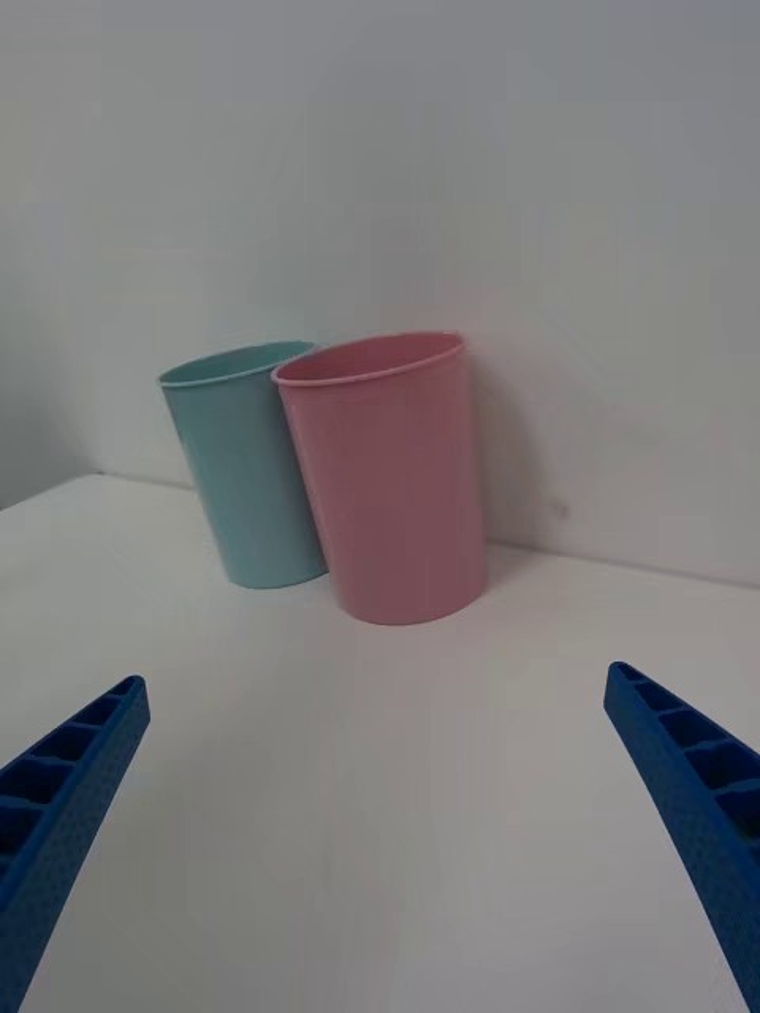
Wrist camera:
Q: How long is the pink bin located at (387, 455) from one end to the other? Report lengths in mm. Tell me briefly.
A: close to 268 millimeters
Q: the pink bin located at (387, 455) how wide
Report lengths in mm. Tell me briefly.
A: Best guess: 140 millimeters.
